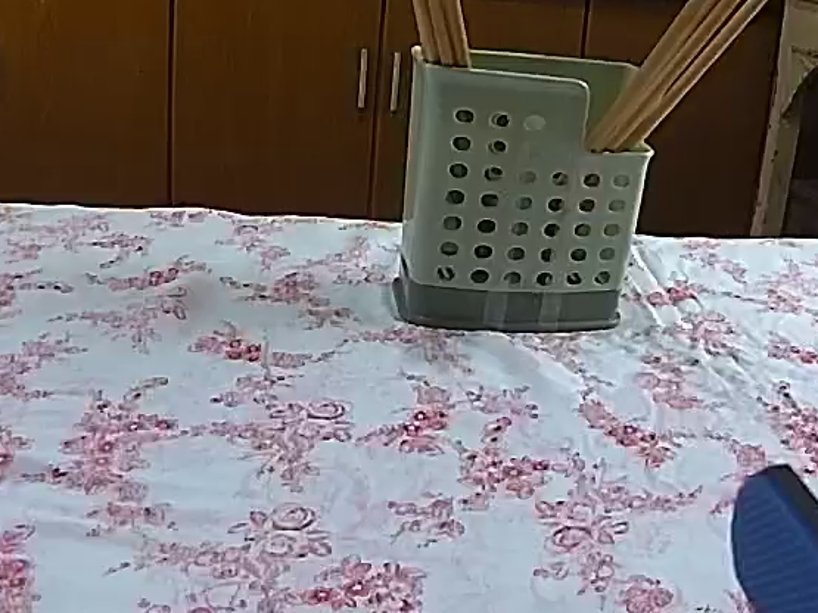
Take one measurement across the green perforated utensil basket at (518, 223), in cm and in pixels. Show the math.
True size ≈ 12.9 cm
Edge pixels: (405, 184), (639, 204)
Size in pixels = √((639 − 405)² + (204 − 184)²) = 235 px
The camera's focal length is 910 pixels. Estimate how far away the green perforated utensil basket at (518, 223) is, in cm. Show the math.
Depth = focal length × true size / size in pixels = 910 × 12.9 / 235 = 50.0 cm
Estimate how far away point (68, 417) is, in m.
0.378
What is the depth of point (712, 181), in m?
1.735
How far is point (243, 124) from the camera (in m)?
1.647
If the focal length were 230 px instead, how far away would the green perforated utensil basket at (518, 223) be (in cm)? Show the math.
Depth = focal length × true size / size in pixels = 230 × 12.9 / 235 = 12.6 cm
